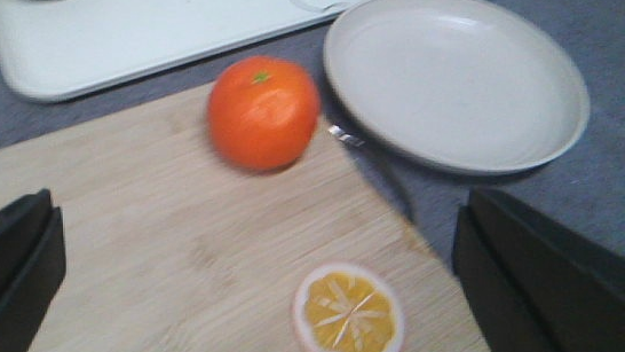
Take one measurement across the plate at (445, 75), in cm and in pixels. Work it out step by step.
Real size ≈ 19.3 cm
Opposite edges: (336, 22), (574, 141)
Size in pixels = √((574 − 336)² + (141 − 22)²) = 266 px
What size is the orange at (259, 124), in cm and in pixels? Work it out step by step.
Real size ≈ 7.1 cm
Opposite edges: (248, 169), (276, 58)
Size in pixels = √((276 − 248)² + (169 − 58)²) = 114 px
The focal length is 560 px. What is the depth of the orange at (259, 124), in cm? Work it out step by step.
Distance = focal length × real size ÷ size in pixels = 560 × 7.1 ÷ 114 = 34.9 cm
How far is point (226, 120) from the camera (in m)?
0.34
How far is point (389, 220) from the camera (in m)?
0.34
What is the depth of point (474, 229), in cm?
9.4
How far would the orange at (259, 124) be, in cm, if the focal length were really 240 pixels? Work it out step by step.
Distance = focal length × real size ÷ size in pixels = 240 × 7.1 ÷ 114 = 14.9 cm
